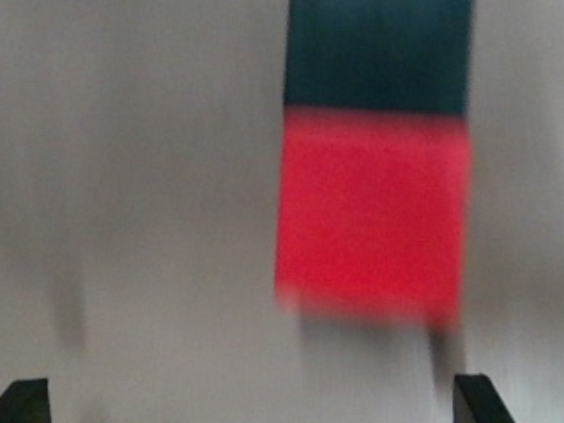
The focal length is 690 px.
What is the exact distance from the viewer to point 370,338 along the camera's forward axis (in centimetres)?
17.0

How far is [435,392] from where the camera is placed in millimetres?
169

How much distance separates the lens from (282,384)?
0.574 ft

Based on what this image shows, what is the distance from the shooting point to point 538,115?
0.156 metres

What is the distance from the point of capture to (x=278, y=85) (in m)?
0.165

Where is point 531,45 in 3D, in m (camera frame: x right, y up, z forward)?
(0.058, 0.039, 0.155)

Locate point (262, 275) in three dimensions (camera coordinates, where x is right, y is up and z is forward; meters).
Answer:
(-0.005, -0.015, 0.172)

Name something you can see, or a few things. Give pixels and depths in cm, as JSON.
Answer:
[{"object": "black cube", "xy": [381, 29], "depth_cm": 12.4}, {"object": "red cube", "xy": [370, 216], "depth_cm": 12.7}]

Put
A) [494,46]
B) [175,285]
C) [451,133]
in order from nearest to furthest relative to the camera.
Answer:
1. [451,133]
2. [494,46]
3. [175,285]

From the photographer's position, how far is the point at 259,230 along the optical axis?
171mm

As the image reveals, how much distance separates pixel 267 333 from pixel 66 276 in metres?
0.055

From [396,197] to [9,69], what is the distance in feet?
0.367

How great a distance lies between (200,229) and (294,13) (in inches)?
2.61

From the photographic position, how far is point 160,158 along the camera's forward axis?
0.570ft

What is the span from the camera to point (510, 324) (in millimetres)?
163

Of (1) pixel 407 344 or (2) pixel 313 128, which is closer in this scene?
(2) pixel 313 128

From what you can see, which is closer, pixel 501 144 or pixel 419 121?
pixel 419 121

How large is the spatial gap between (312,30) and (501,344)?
8.8cm
